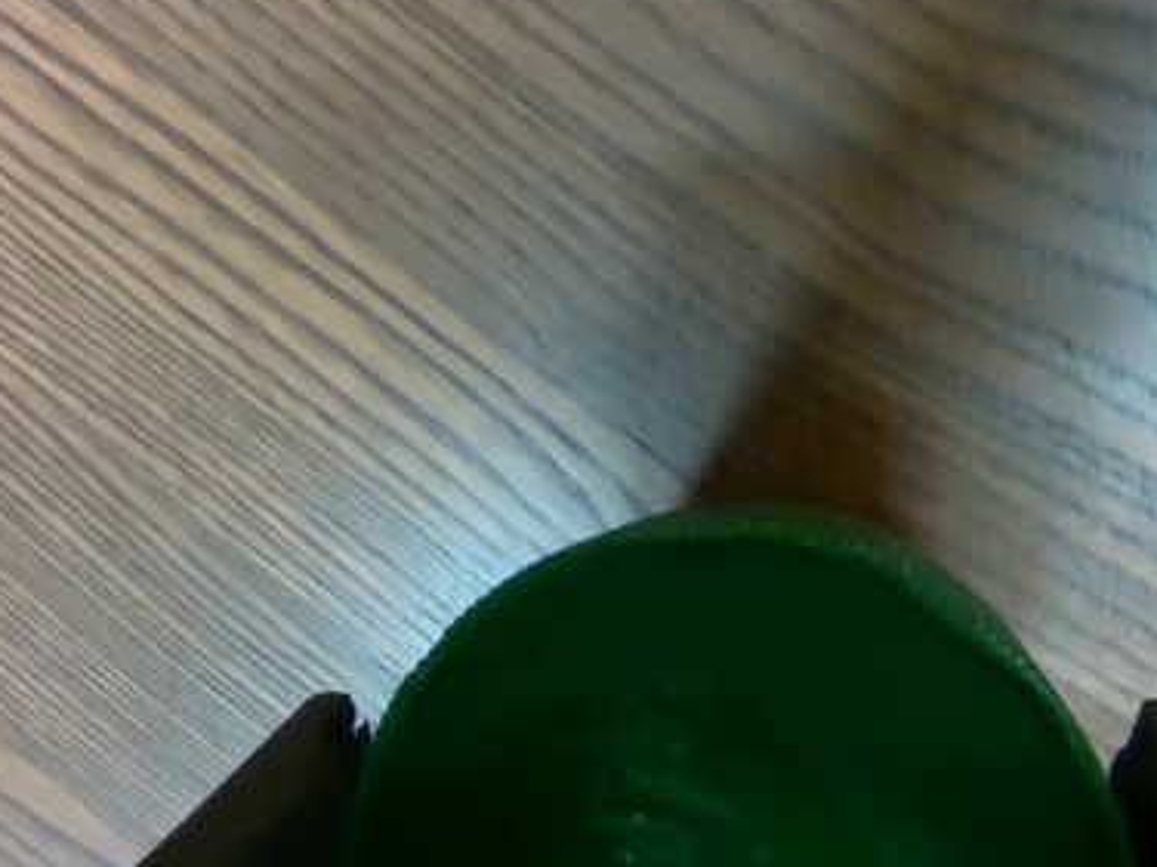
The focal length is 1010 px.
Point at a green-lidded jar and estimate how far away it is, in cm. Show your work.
Pixel: (732, 760)
Edges: (374, 738), (1081, 738)
Span in the image = 1081 − 374 = 707 px
True span ≈ 5.6 cm
Depth = focal length × true span ÷ span in the image = 1010 × 5.6 ÷ 707 = 8.0 cm
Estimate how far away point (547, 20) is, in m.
0.153
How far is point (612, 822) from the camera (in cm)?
8.0
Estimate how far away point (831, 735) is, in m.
0.078
